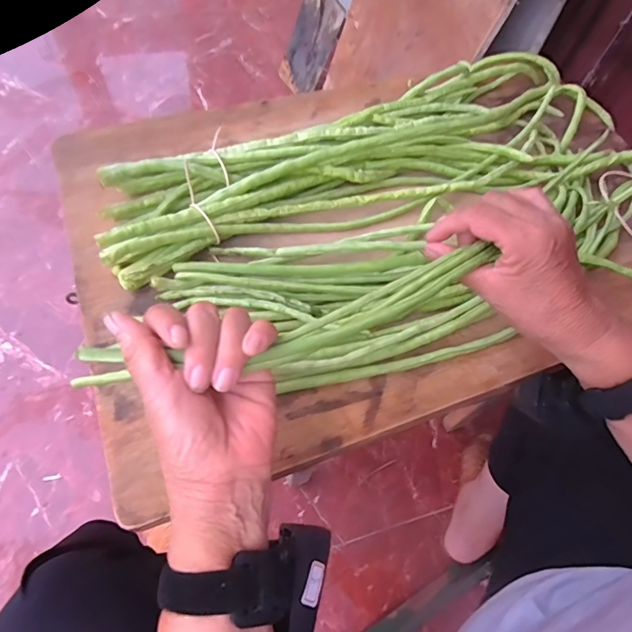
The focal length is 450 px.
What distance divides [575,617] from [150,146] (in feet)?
1.819

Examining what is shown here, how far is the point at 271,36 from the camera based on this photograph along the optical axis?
138.9 centimetres

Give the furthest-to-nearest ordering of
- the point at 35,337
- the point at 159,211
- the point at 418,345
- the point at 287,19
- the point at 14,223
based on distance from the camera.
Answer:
the point at 287,19, the point at 14,223, the point at 35,337, the point at 159,211, the point at 418,345

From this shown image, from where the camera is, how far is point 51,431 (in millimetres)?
782

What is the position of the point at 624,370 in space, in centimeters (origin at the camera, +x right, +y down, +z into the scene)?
(20.7, 3.7, 30.0)

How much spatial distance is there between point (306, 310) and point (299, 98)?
0.319m

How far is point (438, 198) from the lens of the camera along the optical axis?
47.2cm

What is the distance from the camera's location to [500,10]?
2.051ft

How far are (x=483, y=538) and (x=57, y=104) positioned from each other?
53.56 inches

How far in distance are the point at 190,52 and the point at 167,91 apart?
204mm

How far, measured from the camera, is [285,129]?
538mm

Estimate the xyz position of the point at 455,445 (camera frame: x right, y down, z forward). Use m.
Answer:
(0.262, 0.244, 0.838)

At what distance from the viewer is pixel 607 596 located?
10.31 inches

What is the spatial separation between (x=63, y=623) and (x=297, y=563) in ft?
0.473

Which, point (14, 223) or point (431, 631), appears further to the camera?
point (14, 223)

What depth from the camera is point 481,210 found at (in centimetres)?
30.2

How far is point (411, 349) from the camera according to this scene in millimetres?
389

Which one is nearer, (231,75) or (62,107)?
(62,107)

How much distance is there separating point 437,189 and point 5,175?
1038 millimetres

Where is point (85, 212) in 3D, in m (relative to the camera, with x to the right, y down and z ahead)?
(-0.224, -0.101, 0.434)

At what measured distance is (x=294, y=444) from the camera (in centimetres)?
35.4

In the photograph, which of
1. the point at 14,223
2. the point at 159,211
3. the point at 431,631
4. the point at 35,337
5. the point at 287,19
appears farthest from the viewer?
the point at 287,19

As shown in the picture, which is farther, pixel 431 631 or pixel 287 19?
pixel 287 19
